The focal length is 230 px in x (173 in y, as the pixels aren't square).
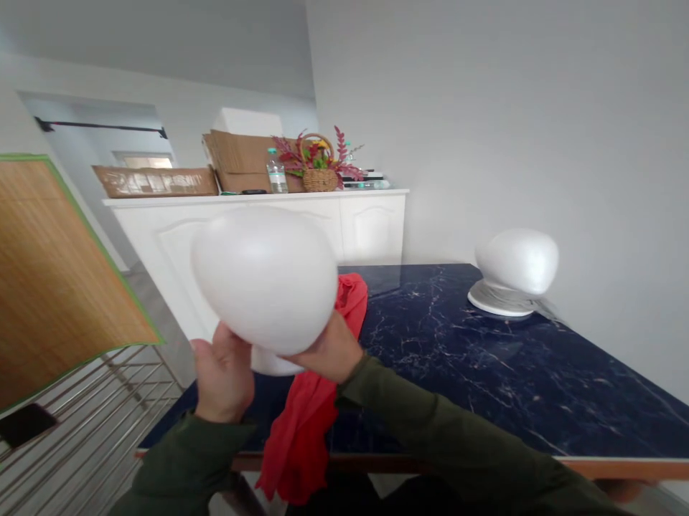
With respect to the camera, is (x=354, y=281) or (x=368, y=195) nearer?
(x=354, y=281)

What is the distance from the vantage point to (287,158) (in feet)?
3.04

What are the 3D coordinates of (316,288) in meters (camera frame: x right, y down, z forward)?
(-0.032, 0.047, 0.258)

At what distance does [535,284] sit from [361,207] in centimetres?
80.4

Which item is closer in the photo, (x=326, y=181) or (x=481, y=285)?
(x=481, y=285)

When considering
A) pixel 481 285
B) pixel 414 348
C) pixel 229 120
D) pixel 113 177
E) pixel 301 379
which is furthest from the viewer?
pixel 229 120

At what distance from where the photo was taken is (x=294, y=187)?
1026 millimetres

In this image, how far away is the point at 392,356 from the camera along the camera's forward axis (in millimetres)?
457

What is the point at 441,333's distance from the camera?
52.4cm

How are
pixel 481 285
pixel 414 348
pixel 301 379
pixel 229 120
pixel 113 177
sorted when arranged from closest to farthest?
pixel 301 379, pixel 414 348, pixel 481 285, pixel 113 177, pixel 229 120

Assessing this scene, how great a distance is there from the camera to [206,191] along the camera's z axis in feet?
2.71

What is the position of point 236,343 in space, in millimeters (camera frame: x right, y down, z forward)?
(-125, 133, 261)

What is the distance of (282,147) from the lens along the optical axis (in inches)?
36.62

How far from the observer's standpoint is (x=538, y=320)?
56.4 centimetres

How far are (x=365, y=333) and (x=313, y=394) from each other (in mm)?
223

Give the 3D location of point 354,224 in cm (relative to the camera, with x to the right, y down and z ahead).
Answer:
(5.3, -22.5, 115.1)

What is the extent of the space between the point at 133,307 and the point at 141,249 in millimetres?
279

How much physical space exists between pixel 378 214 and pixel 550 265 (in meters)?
0.80

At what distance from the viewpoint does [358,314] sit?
59.4 centimetres

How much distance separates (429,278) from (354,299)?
34.4cm

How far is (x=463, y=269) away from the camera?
0.94m

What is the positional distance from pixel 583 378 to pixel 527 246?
0.34 m

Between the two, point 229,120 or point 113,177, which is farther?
point 229,120
